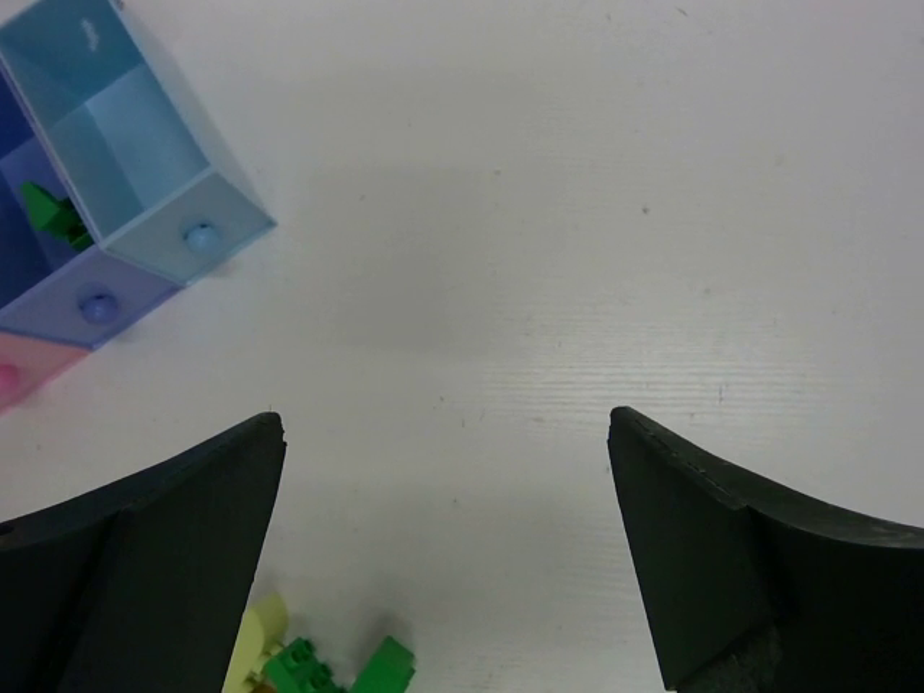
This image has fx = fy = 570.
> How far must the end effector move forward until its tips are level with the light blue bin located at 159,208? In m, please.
0.164 metres
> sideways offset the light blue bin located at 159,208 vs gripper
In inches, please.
left: 6.0 inches
